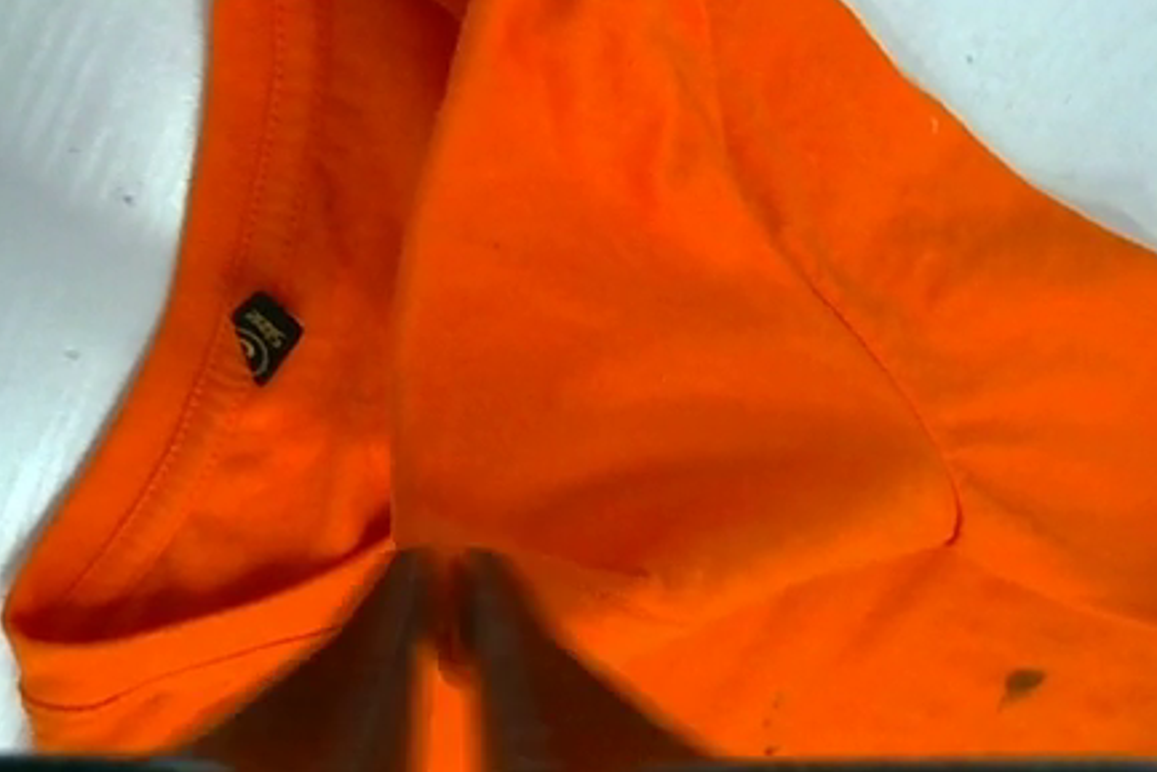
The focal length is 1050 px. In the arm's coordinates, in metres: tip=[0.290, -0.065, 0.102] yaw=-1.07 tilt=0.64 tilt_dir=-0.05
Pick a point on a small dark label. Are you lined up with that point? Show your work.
Small dark label: at (265, 337)
Spot straight below the gripper: (301, 400)
Error right in the image: about -0.008 m
Error up in the image: about 0.016 m
Image right, in the arm's axes = (cos(yaw), sin(yaw)) = (cos(-1.07), sin(-1.07)) = (0.480, -0.877)
Image up, in the arm's axes = (-sin(yaw), cos(yaw)) = (0.877, 0.480)
Move = error right * image right + error up * image up = -0.008 * (0.480, -0.877) + 0.016 * (0.877, 0.480) = (0.010, 0.015) m
Goal = tip + move = (0.290, -0.065) + (0.010, 0.015) = (0.300, -0.050) m
Distance to move = sqrt(0.010^2 + 0.015^2) = 0.018 m
Lined up (within 0.02 m)? 0.018 < 0.02, so yes
